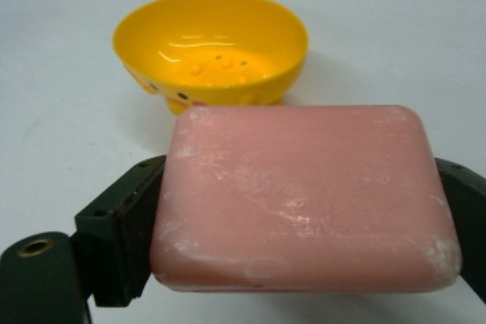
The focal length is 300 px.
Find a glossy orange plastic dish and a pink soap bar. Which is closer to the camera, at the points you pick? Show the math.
Glossy orange plastic dish: pixel (211, 51), depth ≈ 20.2 cm
Pink soap bar: pixel (304, 208), depth ≈ 6.9 cm
Compare the depths: 6.9 < 20.2
Answer: pink soap bar
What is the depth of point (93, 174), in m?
0.203
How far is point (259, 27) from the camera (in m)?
0.180
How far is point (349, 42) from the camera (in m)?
0.216
